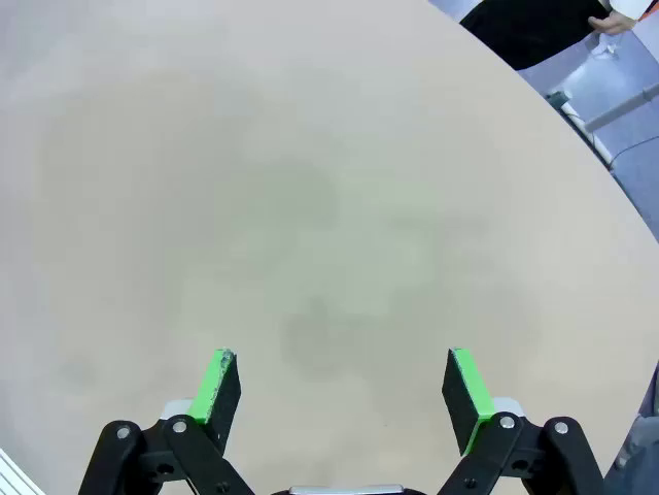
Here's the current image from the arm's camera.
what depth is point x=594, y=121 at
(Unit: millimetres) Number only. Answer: 1426
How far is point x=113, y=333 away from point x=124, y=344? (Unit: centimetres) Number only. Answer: 1.1
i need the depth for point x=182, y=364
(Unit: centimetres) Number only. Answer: 23.6
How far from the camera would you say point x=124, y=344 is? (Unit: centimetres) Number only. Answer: 23.0
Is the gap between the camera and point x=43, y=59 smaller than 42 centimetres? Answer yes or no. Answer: Yes
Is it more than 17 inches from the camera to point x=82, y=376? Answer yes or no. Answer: No
